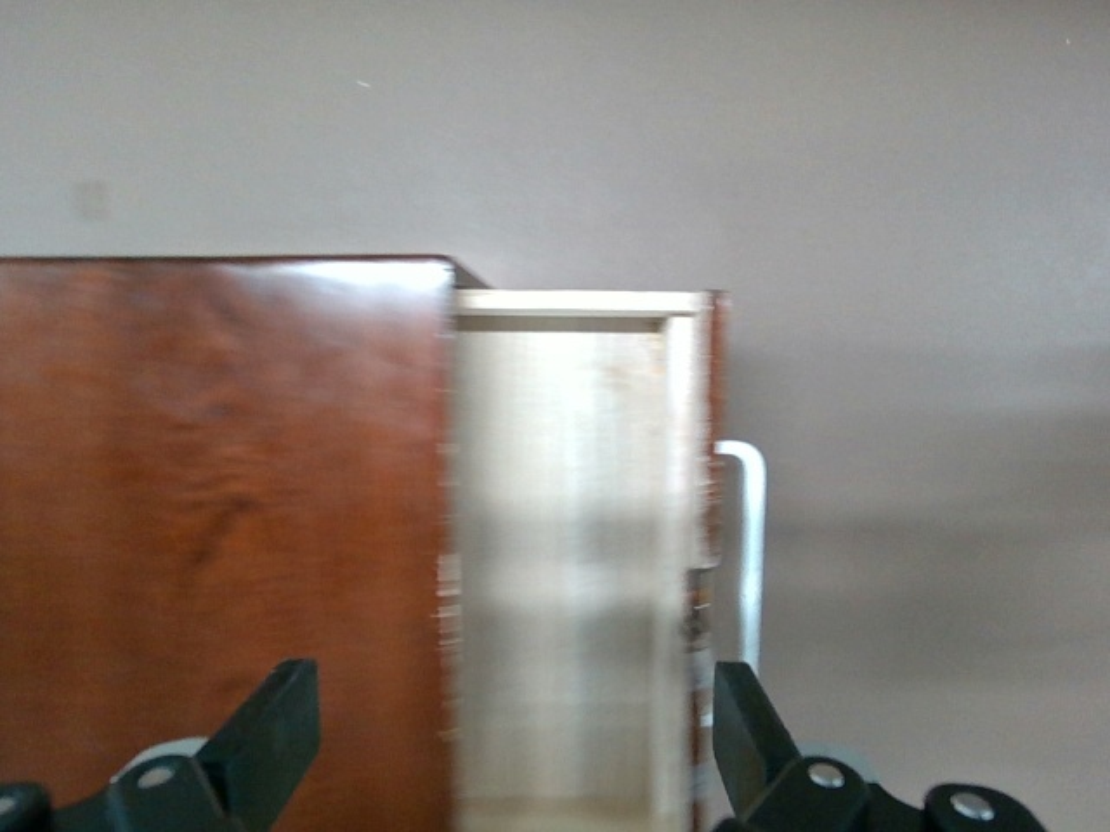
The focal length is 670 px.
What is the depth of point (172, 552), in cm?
32.3
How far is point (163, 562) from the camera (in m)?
0.32
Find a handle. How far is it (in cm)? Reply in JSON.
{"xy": [753, 467], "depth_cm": 52.0}
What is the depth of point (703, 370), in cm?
33.9
